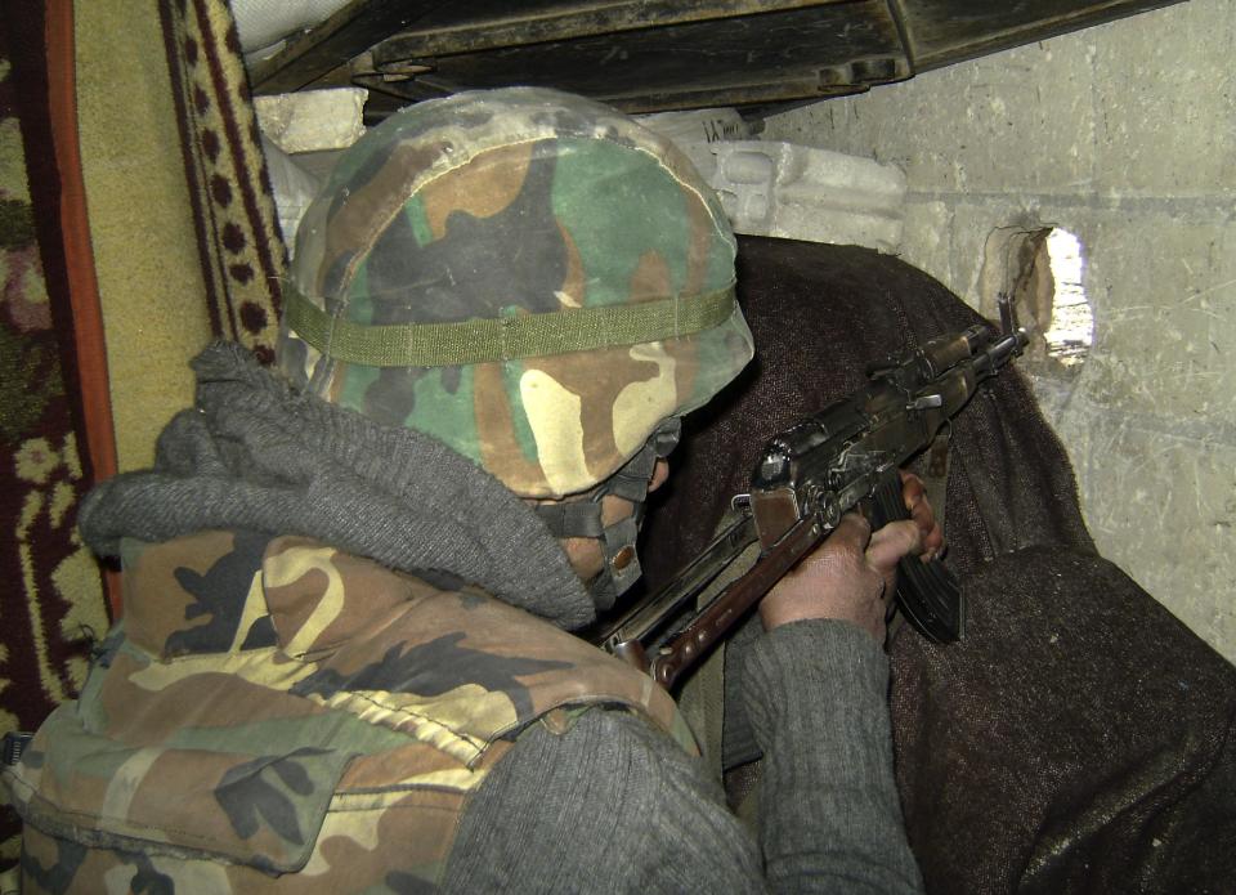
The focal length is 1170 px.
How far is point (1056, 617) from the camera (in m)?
1.047
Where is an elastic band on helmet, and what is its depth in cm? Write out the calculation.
Position in the image: (504, 332)
Endpoints: (303, 340), (731, 313)
Apparent size = √((731 − 303)² + (340 − 313)²) = 429 px
True size ≈ 26.1 cm
Depth = focal length × true size / apparent size = 1170 × 26.1 / 429 = 71.2 cm
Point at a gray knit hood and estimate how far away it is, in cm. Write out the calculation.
Position in the image: (330, 489)
Endpoints: (160, 443), (581, 582)
Apparent size = √((581 − 160)² + (582 − 443)²) = 443 px
True size ≈ 25.6 cm
Depth = focal length × true size / apparent size = 1170 × 25.6 / 443 = 67.6 cm
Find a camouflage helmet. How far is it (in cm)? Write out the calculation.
Position in the image: (518, 285)
Endpoints: (298, 254), (742, 316)
Apparent size = √((742 − 298)² + (316 − 254)²) = 448 px
True size ≈ 27.3 cm
Depth = focal length × true size / apparent size = 1170 × 27.3 / 448 = 71.3 cm
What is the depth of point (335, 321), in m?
0.719
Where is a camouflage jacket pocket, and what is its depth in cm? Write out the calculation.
Position in the image: (201, 801)
Endpoints: (5, 778), (325, 811)
Apparent size = √((325 − 5)² + (811 − 778)²) = 322 px
True size ≈ 16.2 cm
Depth = focal length × true size / apparent size = 1170 × 16.2 / 322 = 58.9 cm
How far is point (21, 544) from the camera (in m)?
0.897
